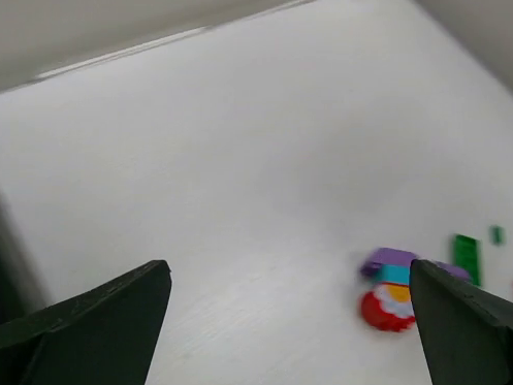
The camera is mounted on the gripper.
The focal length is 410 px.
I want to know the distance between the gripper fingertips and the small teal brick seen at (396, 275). ~29 centimetres
